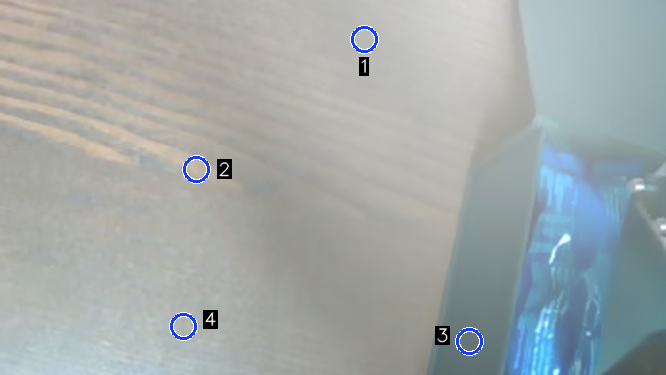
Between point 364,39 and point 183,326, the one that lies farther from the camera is point 364,39.
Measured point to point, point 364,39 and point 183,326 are 20.4 cm apart.
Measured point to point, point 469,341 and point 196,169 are 17.5 cm apart.
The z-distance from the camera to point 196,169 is 35.0 cm.
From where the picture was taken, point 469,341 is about 31.2 cm away.
